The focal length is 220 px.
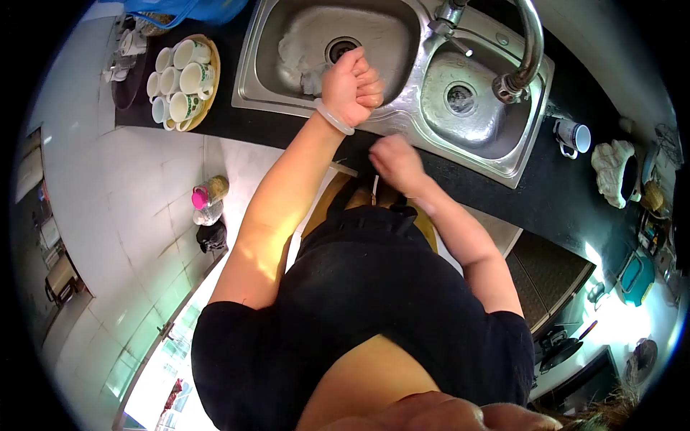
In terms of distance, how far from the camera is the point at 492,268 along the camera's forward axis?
27.2 cm

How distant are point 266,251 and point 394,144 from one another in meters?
0.28

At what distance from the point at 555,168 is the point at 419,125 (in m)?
0.40

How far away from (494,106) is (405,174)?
0.41 m

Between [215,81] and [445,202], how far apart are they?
61.1 centimetres

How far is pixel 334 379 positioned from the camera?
0.461 feet

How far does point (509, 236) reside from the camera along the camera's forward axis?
3.787ft

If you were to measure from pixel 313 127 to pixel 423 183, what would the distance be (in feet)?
0.74

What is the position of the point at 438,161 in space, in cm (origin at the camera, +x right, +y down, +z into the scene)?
(19.2, -12.9, 46.0)

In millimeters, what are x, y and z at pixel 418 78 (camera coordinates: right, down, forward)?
(140, -297, 384)

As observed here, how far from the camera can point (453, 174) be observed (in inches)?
18.36

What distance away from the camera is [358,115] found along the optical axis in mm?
277

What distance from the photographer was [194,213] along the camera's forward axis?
4.612 ft

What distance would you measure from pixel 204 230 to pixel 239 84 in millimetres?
1490

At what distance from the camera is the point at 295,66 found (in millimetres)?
494

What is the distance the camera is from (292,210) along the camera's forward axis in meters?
0.30

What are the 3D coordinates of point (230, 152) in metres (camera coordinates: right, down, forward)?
(-0.888, -0.486, 1.374)

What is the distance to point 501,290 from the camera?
0.24 meters
